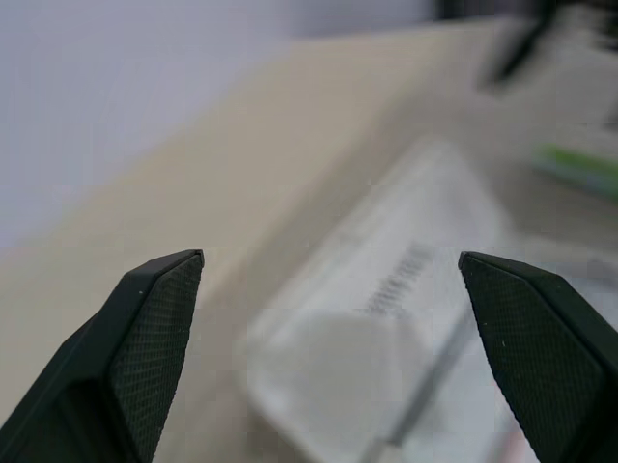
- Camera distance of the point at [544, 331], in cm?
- 6.9 cm
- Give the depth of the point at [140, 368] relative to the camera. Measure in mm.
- 64 mm
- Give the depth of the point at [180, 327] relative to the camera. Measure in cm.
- 8.4 cm
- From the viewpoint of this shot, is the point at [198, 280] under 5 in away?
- Yep
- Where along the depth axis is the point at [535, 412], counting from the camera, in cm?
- 7.1 cm
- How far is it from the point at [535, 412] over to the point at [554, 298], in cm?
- 2.2 cm
